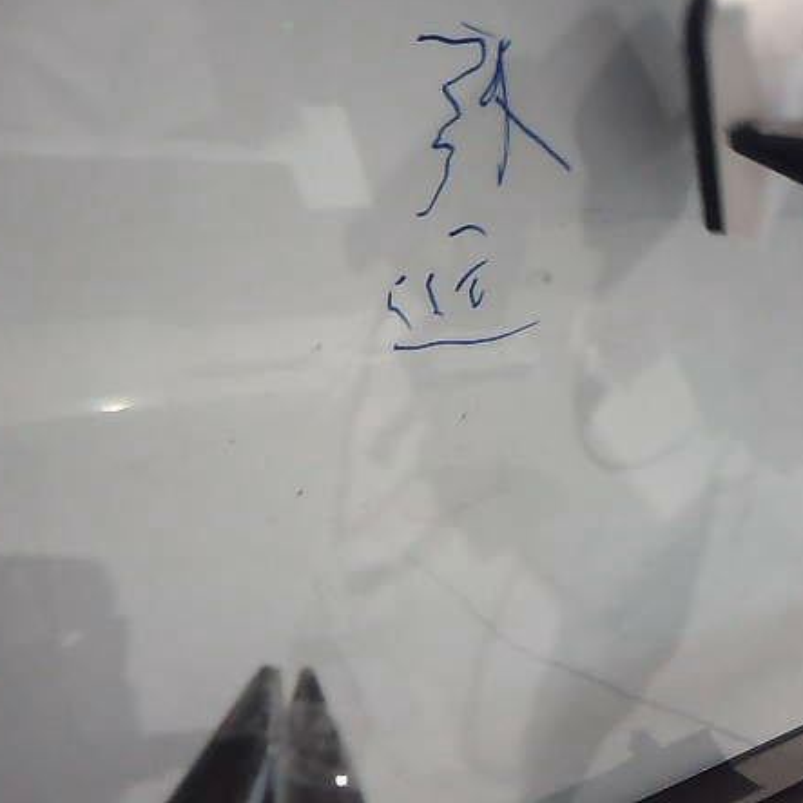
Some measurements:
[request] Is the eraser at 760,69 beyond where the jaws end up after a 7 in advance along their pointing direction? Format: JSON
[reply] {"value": true}
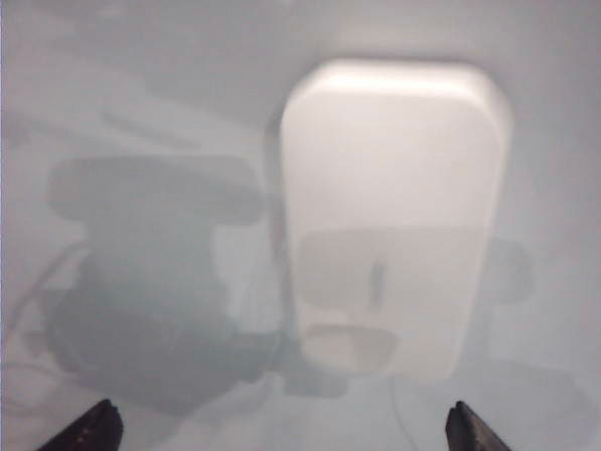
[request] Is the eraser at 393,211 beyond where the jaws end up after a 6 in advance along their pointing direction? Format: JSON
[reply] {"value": false}
